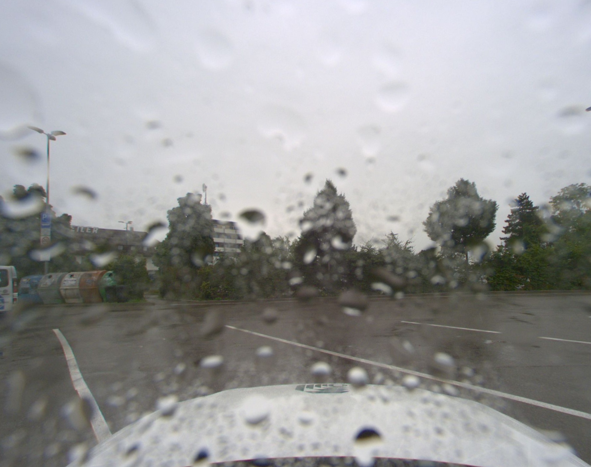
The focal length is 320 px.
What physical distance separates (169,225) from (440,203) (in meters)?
17.4

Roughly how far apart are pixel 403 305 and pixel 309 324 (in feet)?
15.7

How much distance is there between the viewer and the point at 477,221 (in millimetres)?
16117

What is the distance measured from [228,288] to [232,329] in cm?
995

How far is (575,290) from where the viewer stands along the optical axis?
49.1 ft

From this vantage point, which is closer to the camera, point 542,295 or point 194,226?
point 542,295

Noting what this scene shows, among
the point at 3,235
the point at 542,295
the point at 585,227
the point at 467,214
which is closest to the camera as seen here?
the point at 542,295

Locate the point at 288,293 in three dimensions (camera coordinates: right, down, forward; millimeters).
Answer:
(-356, 3519, 18441)

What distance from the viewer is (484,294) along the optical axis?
1442cm

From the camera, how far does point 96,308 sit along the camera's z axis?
1583 cm

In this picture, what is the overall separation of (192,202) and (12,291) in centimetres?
1233

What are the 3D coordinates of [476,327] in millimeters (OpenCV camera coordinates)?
(4242, 2168, 6966)

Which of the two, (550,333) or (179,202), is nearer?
(550,333)

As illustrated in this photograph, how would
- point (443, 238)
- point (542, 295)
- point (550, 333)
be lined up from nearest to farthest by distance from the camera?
1. point (550, 333)
2. point (542, 295)
3. point (443, 238)

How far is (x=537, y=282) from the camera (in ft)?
52.1

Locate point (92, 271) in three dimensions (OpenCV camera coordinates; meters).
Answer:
(-12.44, 2.40, 20.44)

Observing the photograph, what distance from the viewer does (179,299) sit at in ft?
66.8

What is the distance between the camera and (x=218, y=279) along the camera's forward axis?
18.6 metres

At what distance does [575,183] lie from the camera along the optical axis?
4366cm

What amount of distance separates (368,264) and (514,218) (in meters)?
44.6

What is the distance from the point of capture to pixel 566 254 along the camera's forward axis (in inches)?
642

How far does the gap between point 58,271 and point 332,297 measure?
54.5 ft
